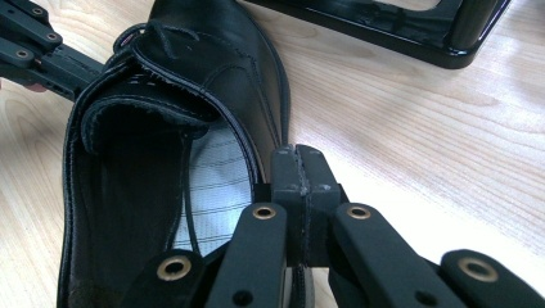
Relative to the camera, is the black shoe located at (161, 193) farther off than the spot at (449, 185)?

Yes

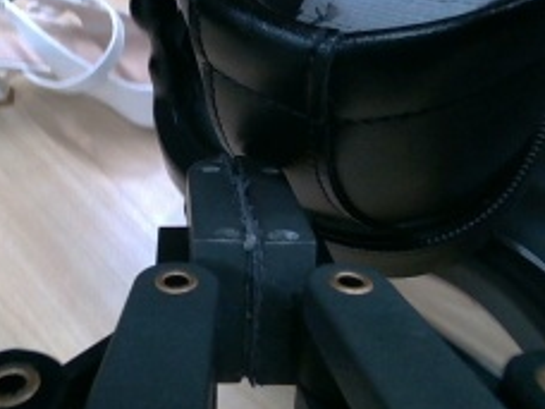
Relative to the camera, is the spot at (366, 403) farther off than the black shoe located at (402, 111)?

No

